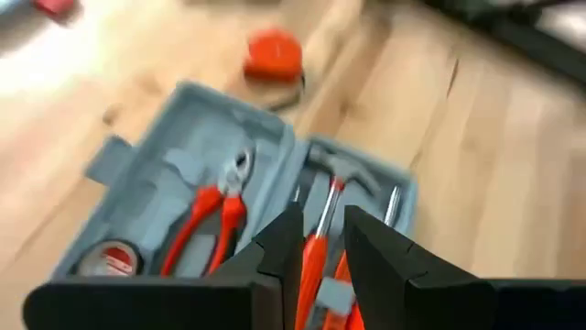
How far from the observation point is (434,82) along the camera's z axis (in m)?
0.378

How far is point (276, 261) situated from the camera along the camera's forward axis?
6.5 centimetres

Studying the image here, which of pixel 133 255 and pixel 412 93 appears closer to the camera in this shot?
pixel 133 255

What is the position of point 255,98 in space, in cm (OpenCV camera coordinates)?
(-4.4, -7.5, 32.2)

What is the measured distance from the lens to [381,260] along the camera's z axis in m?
0.069

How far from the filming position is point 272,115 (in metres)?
0.295

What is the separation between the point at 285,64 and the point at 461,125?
22.7cm

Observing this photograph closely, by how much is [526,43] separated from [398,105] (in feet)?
0.788

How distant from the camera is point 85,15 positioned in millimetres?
323

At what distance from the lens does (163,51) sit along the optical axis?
1.061 feet

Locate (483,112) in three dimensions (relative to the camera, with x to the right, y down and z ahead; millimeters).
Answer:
(241, -71, 375)

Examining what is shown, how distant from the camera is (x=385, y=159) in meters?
0.323

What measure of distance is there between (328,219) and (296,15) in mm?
268

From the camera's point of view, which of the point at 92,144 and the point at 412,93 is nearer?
the point at 92,144

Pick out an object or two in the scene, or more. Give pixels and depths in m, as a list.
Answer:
- small orange tape measure (273, 55): 0.321 m

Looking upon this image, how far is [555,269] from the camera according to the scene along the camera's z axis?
31.0 cm

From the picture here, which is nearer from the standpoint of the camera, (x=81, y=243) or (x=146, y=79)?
(x=81, y=243)

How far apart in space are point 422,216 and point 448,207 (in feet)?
0.112
